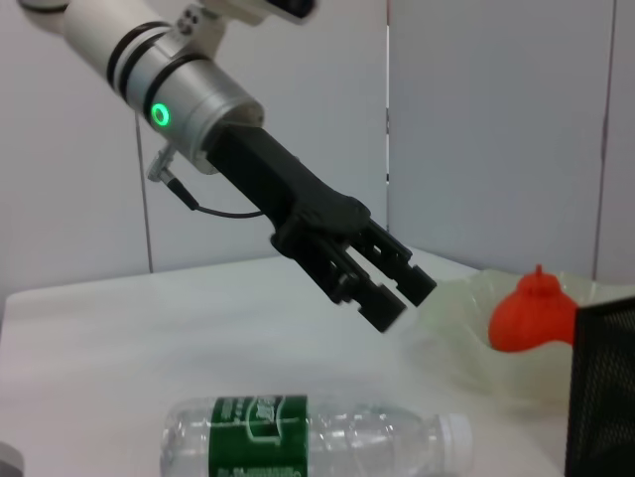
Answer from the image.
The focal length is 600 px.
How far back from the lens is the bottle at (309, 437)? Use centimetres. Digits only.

34.0

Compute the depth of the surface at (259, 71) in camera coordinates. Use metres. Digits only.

0.885

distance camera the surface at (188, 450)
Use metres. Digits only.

0.339

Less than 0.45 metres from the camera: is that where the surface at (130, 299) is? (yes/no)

no

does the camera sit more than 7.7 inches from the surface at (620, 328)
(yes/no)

yes

